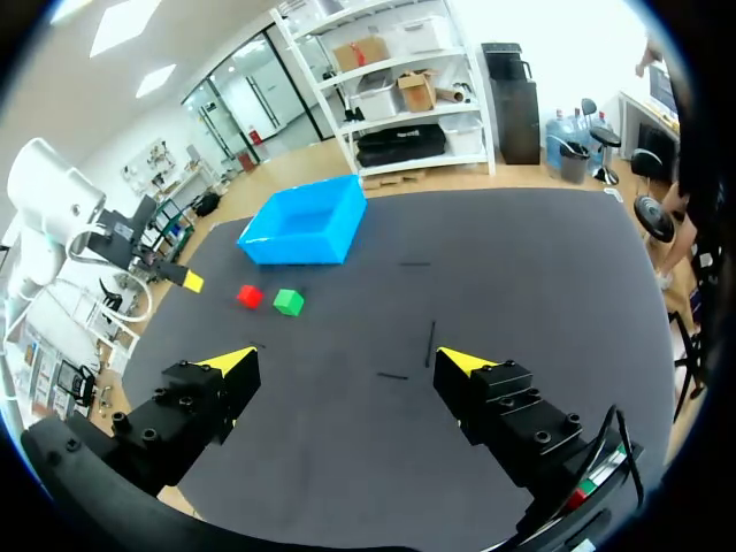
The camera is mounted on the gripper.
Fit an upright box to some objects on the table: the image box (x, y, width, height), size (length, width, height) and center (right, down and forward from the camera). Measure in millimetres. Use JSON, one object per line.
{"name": "green cube", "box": [274, 289, 31, 27], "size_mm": [36, 33, 27], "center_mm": [-119, 45, 362]}

